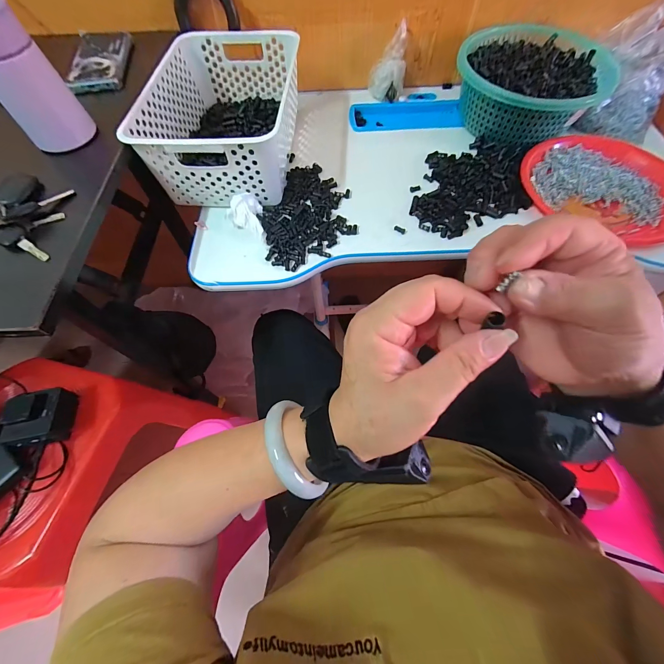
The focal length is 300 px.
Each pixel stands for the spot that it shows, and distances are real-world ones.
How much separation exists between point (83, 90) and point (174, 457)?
564 millimetres

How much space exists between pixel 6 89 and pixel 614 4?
3.222ft

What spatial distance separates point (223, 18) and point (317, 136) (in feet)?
0.830

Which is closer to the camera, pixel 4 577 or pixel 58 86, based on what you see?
pixel 58 86

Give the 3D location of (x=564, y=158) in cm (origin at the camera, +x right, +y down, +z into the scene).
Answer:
(37.7, -28.1, 48.5)

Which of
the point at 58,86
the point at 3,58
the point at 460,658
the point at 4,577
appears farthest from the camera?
the point at 4,577

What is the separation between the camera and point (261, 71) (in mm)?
557

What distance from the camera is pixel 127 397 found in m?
0.565

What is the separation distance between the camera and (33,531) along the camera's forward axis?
1.461ft

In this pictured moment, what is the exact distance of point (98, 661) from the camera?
0.540 feet

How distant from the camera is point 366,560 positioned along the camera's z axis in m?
0.234

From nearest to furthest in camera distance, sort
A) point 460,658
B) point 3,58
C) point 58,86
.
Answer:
point 460,658, point 3,58, point 58,86

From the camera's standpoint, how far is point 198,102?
571mm

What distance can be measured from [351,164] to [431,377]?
48.2 cm

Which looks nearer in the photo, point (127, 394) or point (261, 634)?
point (261, 634)

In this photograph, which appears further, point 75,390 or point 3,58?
point 75,390

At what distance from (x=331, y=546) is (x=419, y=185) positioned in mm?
497

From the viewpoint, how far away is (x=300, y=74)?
62.3 centimetres

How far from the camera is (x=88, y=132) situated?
0.396 meters

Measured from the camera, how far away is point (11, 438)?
1.496ft

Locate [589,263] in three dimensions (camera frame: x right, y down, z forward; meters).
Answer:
(0.135, -0.036, 0.157)

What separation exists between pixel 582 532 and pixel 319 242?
49.8 cm

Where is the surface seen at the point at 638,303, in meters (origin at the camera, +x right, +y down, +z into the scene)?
(0.143, -0.013, 0.140)
